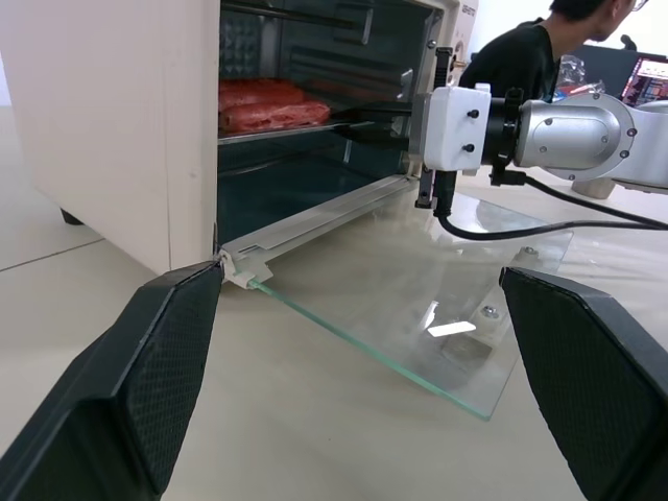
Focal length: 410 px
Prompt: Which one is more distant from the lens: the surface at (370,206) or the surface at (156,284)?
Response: The surface at (370,206)

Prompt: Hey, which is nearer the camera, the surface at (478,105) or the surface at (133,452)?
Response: The surface at (133,452)

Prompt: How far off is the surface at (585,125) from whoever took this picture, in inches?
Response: 10.4 inches

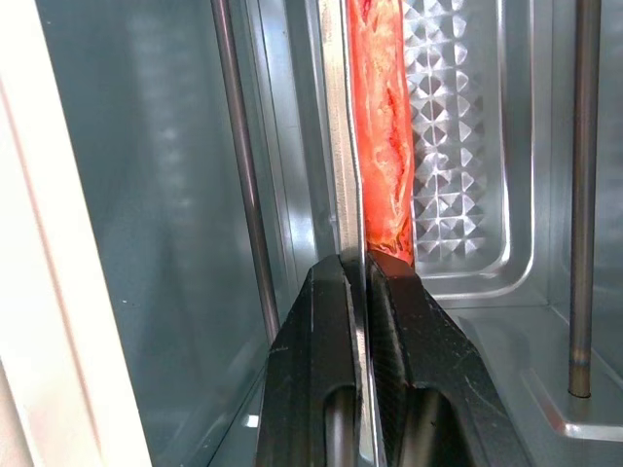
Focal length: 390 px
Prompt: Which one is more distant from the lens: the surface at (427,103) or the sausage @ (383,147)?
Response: The surface at (427,103)

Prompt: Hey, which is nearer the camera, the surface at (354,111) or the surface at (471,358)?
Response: The surface at (471,358)

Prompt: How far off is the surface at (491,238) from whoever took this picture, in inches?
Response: 11.6 inches

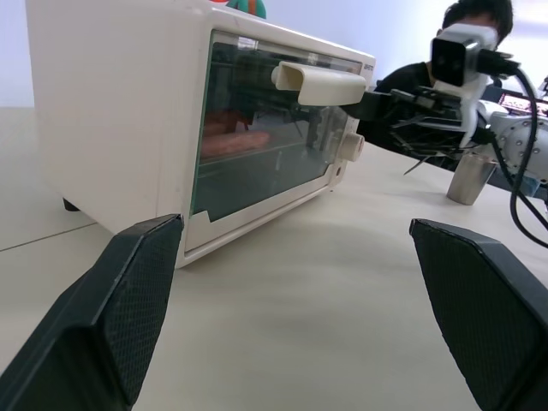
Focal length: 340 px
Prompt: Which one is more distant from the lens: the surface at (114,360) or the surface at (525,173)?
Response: The surface at (525,173)

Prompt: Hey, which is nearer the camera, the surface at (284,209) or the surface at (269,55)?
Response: The surface at (269,55)

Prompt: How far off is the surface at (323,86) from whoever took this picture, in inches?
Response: 10.2 inches

